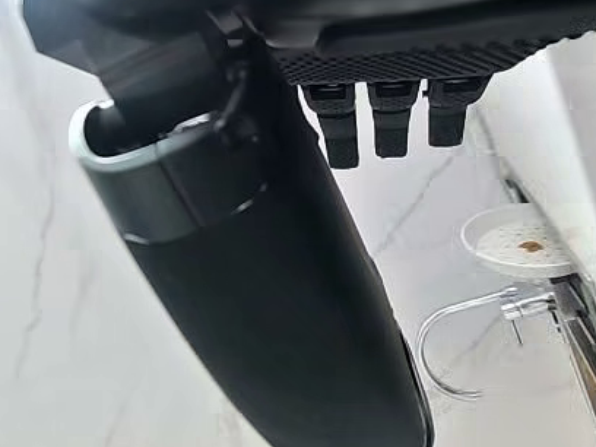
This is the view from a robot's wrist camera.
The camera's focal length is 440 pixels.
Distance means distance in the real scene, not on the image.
The point at 327,197 and the point at 154,436 are 80.2 centimetres apart.
The point at 476,170 is at a depth of 58.4 centimetres.
The segment joining the point at 48,438 and the point at 476,170 has a length of 80.3 centimetres.
